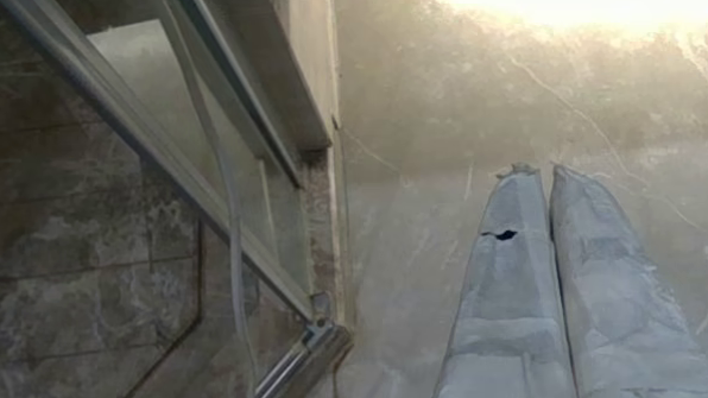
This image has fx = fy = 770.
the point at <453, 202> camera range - 749 millimeters.
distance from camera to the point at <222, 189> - 455 millimeters.
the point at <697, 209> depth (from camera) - 706 millimeters.
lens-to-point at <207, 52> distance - 514 millimeters.
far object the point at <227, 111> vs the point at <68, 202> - The point at <68, 202>.
